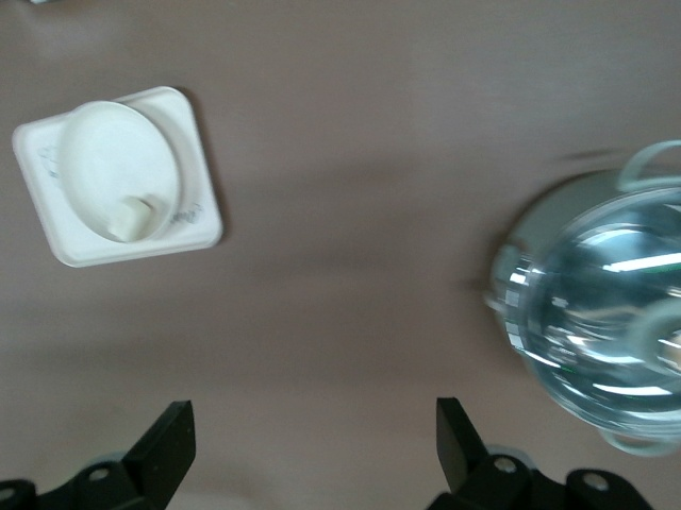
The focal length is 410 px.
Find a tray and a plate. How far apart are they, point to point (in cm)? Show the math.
Tray: pixel (197, 159), depth ≈ 56.6 cm
Plate: pixel (101, 159), depth ≈ 60.0 cm
Gap in the image plane ≈ 15.4 cm
Depth gap = 60.0 - 56.6 = 3.4 cm
Distance = sqrt(gap in the image plane^2 + depth gap^2) = sqrt(15.4^2 + 3.4^2) = 15.8 cm
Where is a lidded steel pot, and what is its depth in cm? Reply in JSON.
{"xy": [595, 319], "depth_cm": 45.4}
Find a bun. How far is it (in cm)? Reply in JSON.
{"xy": [133, 219], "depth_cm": 61.0}
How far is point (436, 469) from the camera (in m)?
0.620
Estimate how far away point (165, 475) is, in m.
0.124
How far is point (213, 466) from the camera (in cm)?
73.0
